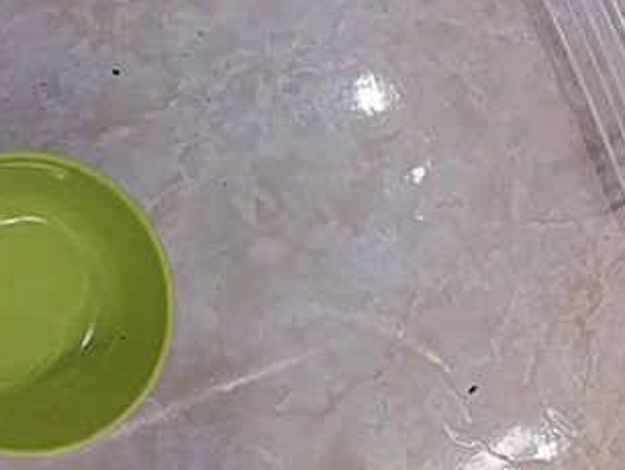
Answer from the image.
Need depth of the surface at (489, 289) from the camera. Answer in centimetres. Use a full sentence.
Seen from the camera, the surface at (489, 289) lies at a depth of 39 centimetres.

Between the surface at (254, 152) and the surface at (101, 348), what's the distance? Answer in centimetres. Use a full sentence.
The surface at (254, 152) and the surface at (101, 348) are 13 centimetres apart.

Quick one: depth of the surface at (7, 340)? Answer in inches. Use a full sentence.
In this image, the depth of the surface at (7, 340) is roughly 11 inches.

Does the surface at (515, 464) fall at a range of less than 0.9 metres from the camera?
yes

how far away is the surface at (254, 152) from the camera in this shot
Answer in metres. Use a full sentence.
From the lens, the surface at (254, 152) is about 0.36 metres away.

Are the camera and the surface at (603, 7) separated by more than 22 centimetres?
yes

